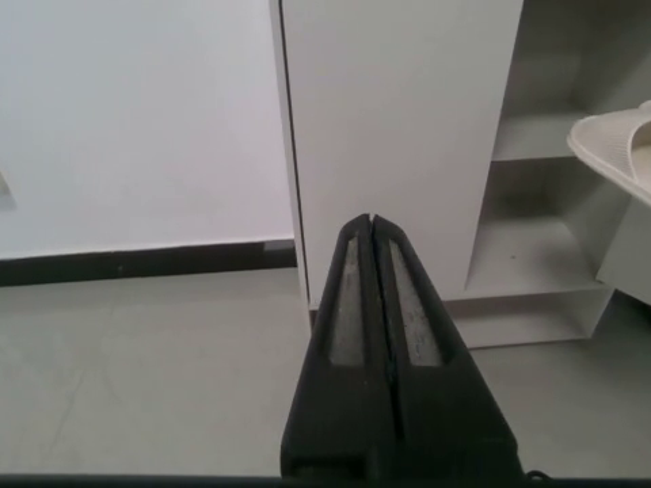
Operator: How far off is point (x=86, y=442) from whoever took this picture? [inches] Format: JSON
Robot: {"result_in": 24.2}
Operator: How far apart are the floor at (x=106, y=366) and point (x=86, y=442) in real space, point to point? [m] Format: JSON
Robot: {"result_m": 0.121}
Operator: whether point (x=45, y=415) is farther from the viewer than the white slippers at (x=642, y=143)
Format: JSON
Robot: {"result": true}
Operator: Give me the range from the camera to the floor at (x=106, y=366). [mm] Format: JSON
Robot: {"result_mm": 701}
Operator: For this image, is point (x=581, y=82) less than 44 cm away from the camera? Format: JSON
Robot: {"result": false}
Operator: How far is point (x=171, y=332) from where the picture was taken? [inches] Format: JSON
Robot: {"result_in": 29.2}
